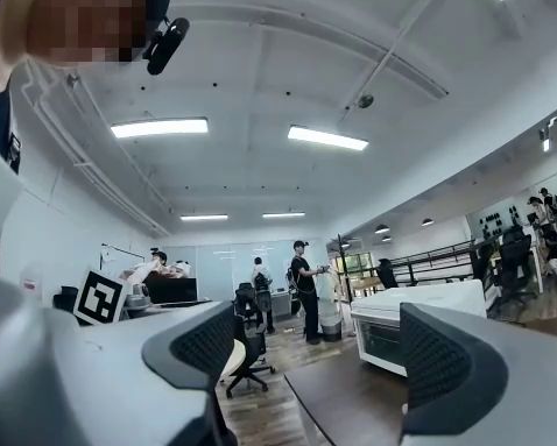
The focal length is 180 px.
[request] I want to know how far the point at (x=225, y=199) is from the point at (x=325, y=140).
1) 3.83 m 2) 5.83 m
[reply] 1)
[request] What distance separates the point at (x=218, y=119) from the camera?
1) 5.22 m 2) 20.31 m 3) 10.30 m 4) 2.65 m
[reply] 4)
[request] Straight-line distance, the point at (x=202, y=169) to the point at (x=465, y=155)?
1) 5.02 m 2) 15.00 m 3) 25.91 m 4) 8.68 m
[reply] 1)
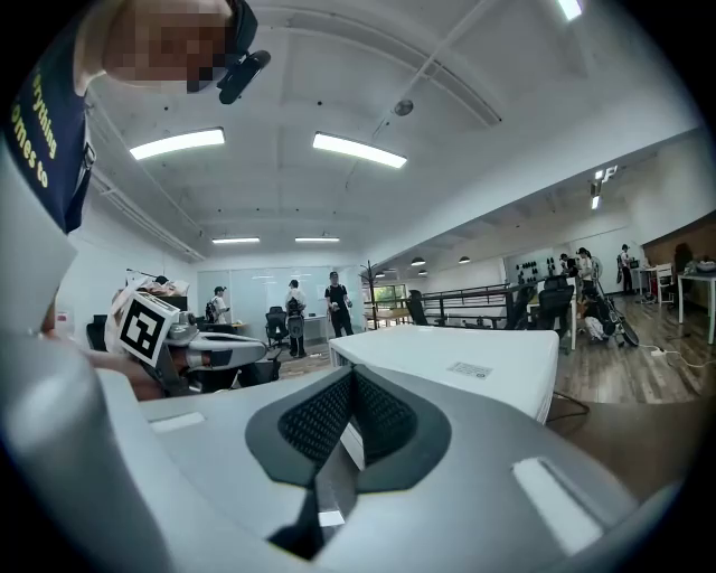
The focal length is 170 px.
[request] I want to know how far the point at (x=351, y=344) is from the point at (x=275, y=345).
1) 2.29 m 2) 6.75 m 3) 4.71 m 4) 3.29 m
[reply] 3)
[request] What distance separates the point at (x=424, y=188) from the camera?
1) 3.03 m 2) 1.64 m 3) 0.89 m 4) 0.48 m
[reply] 1)
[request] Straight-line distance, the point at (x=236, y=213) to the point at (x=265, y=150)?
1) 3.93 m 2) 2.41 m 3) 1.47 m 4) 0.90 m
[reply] 2)
